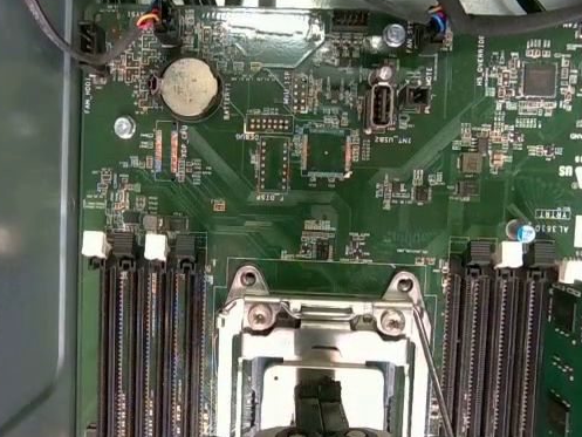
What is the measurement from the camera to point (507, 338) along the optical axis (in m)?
0.165

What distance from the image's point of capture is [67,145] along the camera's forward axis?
0.159 metres

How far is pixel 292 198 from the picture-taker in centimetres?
16.6

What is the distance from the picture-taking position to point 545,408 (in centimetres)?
16.1

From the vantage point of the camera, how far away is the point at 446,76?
162 millimetres

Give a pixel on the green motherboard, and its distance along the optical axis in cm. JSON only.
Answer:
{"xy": [261, 151], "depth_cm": 16.4}

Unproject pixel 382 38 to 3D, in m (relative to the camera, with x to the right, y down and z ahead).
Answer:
(0.032, -0.063, 0.161)

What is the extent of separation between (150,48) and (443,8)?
0.324 feet

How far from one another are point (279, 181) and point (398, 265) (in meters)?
0.052

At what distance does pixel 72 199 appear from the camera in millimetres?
163

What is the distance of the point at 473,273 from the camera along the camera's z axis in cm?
15.5

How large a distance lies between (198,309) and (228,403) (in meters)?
0.036

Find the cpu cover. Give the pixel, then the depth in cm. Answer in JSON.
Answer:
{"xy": [320, 322], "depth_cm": 16.2}

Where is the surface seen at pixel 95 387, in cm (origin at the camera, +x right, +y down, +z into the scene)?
(-7.1, 6.2, 16.9)

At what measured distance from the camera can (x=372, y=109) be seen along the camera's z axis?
6.11 inches

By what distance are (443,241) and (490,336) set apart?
0.037 meters
